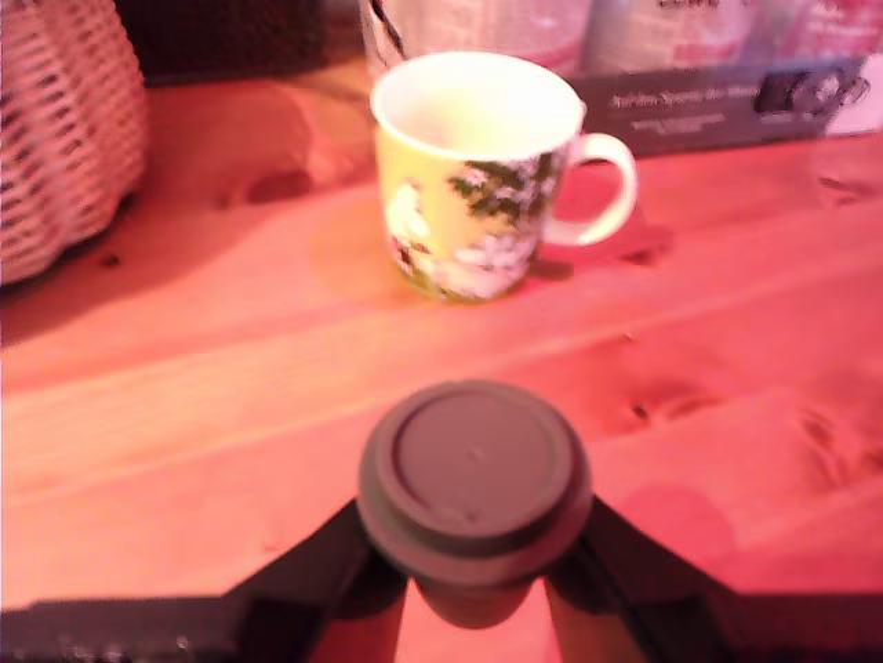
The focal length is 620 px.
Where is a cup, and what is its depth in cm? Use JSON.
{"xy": [479, 138], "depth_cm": 29.1}
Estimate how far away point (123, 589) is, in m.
0.191
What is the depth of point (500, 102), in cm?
27.7
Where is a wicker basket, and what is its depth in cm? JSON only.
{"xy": [72, 104], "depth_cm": 24.5}
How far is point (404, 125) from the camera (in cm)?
26.8
